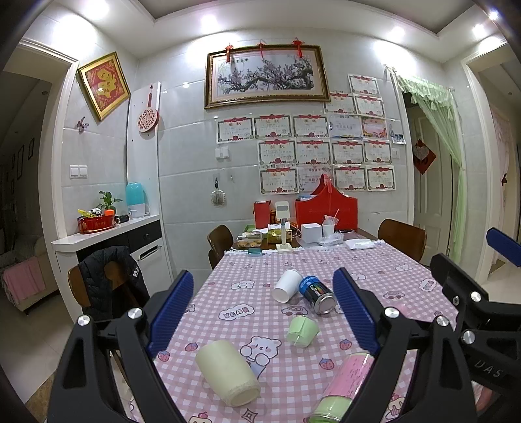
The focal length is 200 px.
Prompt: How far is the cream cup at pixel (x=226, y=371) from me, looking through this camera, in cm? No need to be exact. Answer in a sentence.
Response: The cream cup at pixel (x=226, y=371) appears at a camera distance of 23 centimetres.

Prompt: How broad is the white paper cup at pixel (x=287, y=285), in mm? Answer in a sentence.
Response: The real width of the white paper cup at pixel (x=287, y=285) is roughly 62 millimetres.

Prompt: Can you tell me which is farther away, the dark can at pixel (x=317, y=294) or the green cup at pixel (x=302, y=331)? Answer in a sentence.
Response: Of the dark can at pixel (x=317, y=294) and the green cup at pixel (x=302, y=331), the one with the larger depth is the dark can.

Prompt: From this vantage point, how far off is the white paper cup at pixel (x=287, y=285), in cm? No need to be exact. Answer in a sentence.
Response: The estimated depth of the white paper cup at pixel (x=287, y=285) from the camera is 52 centimetres.

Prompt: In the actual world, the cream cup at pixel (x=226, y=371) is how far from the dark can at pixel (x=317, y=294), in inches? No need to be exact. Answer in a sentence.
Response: Going straight from the cream cup at pixel (x=226, y=371) to the dark can at pixel (x=317, y=294) covers 11 inches.

